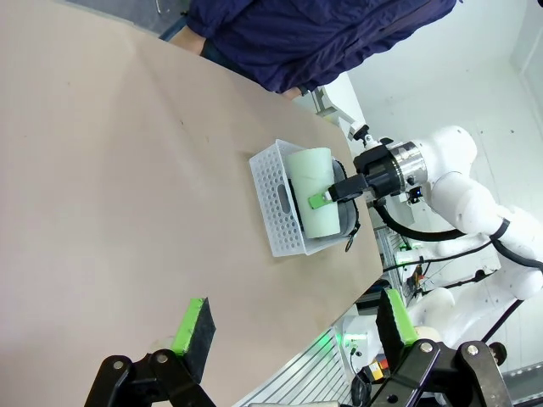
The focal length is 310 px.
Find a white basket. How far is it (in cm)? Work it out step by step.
Location: (287, 237)
Endpoints: (264, 150), (313, 253)
Apparent size = sqrt((313 - 264)**2 + (253 - 150)**2) = 114 px
True size ~ 20.8 cm
Depth = focal length * true size / apparent size = 310 * 20.8 / 114 = 56.6 cm
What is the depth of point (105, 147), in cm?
33.5
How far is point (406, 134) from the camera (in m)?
3.13
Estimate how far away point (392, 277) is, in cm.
197.6
